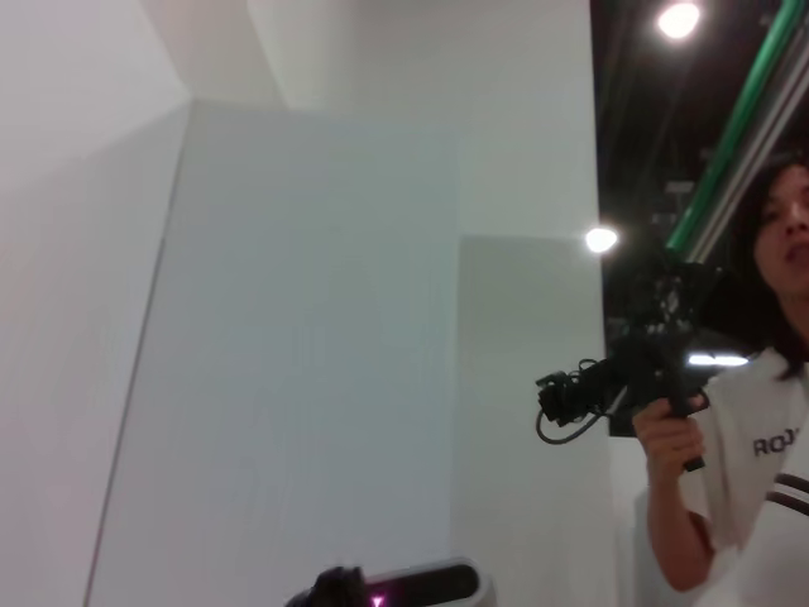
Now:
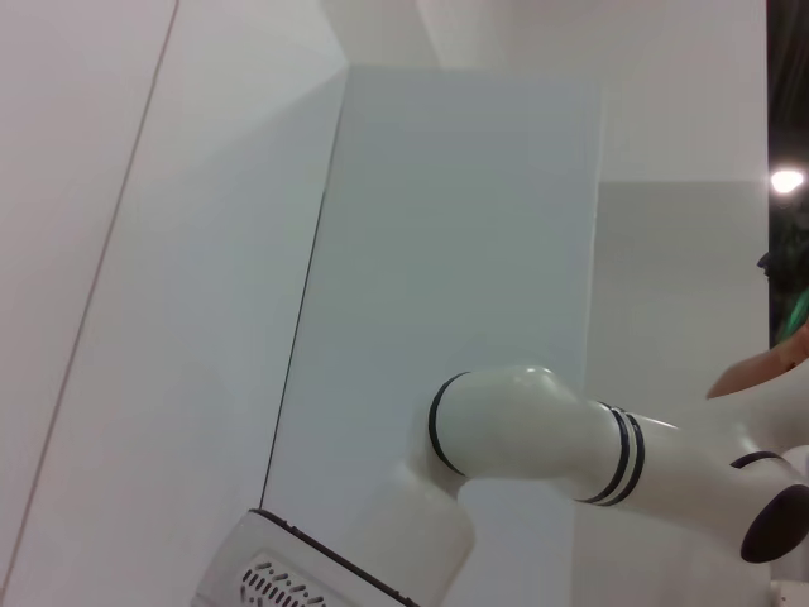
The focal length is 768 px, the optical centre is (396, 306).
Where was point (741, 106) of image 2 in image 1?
[573, 165]
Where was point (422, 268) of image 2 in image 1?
[276, 324]
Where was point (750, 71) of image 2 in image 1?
[580, 132]
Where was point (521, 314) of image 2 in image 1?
[385, 373]
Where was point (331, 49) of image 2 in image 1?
[171, 80]
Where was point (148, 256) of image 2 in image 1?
out of view
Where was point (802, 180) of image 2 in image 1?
[616, 239]
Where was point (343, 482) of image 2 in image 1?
[183, 575]
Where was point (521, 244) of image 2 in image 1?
[383, 298]
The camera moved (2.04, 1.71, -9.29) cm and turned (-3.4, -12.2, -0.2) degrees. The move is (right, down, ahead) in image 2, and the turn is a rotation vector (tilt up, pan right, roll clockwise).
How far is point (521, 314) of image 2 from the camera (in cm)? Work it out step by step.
Match in image 1: (385, 373)
Lens distortion: small
Without the rotation = (385, 373) rotated by (3.4, 12.2, 0.2) degrees = (550, 328)
Shift in x = 550 − 521 = 29 px
Pixels from centre = 550 − 396 = 154 px
Depth = (focal length × move right − pixels from centre × move ahead) ÷ shift = (768 × 2.04 − 154 × (-9.29)) ÷ 29 = (1566.72 − (-1430.66)) ÷ 29 = 2997.38 ÷ 29 = 103.4 cm
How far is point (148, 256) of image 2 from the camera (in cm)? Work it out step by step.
Match in image 1: out of view, so can't triangulate
Depth ≈ 74.6 cm
